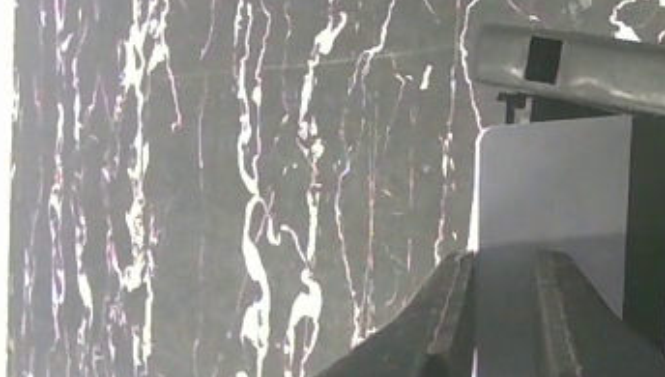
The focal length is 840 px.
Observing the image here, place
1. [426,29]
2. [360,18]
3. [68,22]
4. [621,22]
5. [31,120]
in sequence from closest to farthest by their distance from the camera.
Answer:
[621,22]
[426,29]
[360,18]
[68,22]
[31,120]

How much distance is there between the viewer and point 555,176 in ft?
0.466

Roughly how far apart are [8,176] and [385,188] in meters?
0.492

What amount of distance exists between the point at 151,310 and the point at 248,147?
0.449ft

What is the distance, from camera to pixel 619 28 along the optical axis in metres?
0.204

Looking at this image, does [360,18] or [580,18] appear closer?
[580,18]

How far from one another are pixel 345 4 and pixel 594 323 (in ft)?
0.754

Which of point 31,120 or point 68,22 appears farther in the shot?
point 31,120

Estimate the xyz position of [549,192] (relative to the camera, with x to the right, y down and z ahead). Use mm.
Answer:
(38, 1, 142)

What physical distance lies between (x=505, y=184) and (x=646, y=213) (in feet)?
0.109

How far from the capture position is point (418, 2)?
275mm

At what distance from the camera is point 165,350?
1.499ft

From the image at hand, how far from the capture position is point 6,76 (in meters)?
0.715

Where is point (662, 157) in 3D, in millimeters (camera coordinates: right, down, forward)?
(63, -6, 151)

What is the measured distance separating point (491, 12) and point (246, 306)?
0.190 metres

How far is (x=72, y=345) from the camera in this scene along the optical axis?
0.584m

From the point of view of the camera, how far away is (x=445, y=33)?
264 millimetres

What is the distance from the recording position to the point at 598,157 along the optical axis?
0.145 metres

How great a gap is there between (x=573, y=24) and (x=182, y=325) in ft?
0.922

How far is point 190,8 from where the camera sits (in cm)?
42.7

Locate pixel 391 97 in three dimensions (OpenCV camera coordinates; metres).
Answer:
(0.021, -0.031, 0.289)

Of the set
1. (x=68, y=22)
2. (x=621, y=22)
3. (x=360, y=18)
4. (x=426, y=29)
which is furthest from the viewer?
(x=68, y=22)
